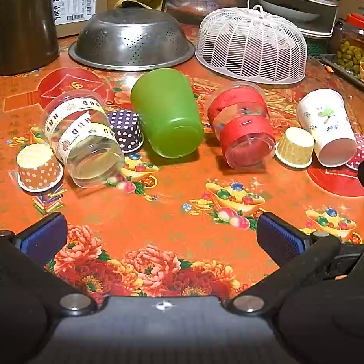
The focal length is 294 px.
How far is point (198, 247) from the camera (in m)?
0.236
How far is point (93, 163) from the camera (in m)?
0.267
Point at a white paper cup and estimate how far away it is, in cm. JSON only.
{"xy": [328, 127], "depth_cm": 29.7}
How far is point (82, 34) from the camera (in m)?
0.526
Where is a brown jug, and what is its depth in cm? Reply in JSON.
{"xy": [11, 3], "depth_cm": 41.4}
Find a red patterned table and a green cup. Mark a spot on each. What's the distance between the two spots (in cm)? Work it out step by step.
Red patterned table: at (180, 195), depth ≈ 28.2 cm
Green cup: at (167, 113), depth ≈ 28.9 cm
Difference in the image plane ≈ 8.1 cm
Depth difference = 28.9 − 28.2 = 0.7 cm
Distance = √(difference in the image plane² + depth difference²) = √(8.1² + 0.7²) = 8.1 cm
